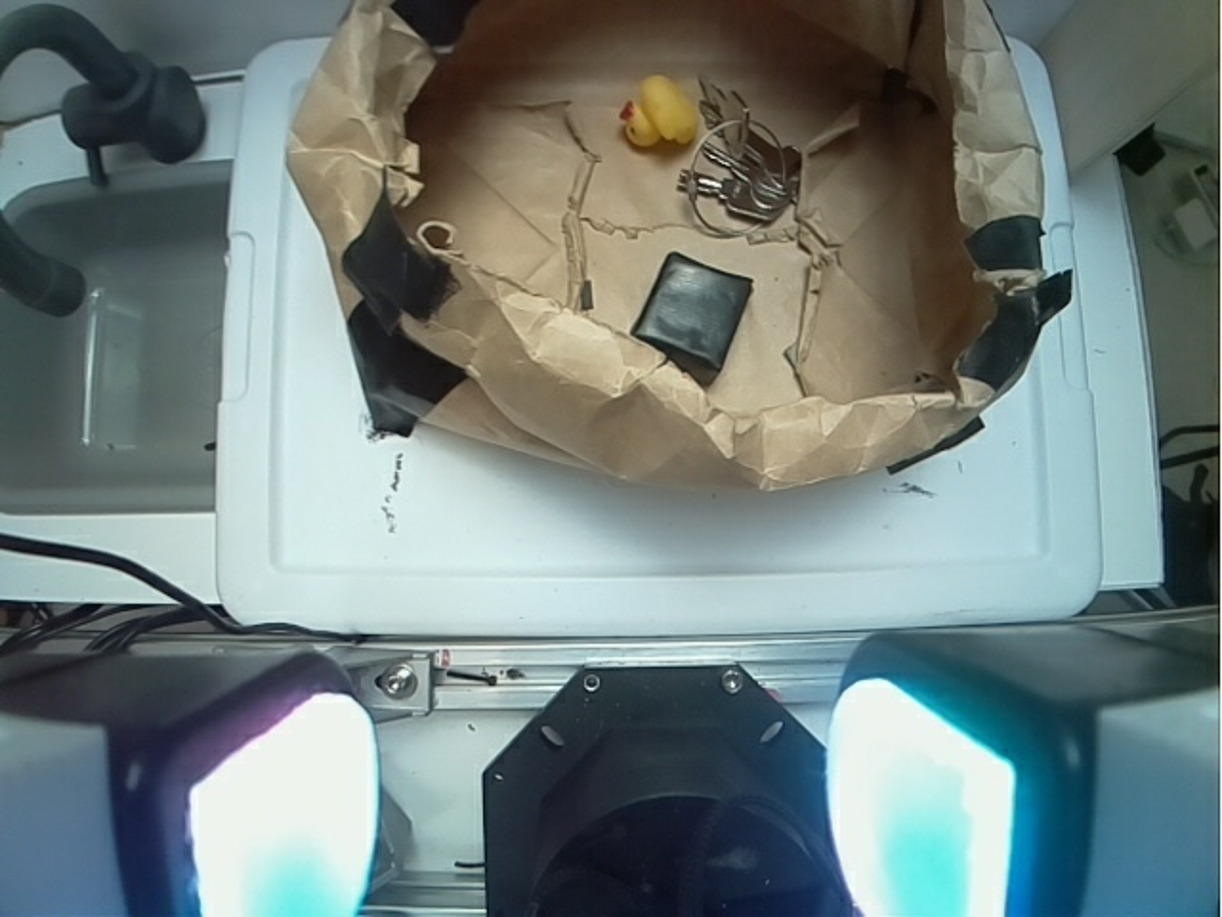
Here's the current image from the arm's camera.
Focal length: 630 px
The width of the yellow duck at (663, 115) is 3.5 cm.
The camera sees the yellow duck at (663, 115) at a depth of 28.8 cm.
